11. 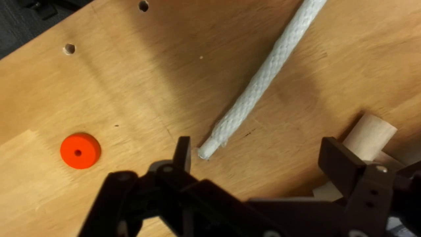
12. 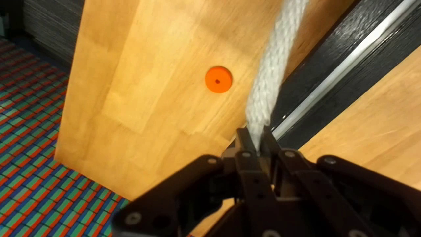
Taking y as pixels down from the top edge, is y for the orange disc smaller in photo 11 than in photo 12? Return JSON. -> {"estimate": "no"}
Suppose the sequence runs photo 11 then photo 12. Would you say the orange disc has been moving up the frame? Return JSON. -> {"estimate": "yes"}
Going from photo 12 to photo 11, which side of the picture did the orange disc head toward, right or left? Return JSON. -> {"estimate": "left"}
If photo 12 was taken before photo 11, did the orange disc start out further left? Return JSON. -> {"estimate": "no"}
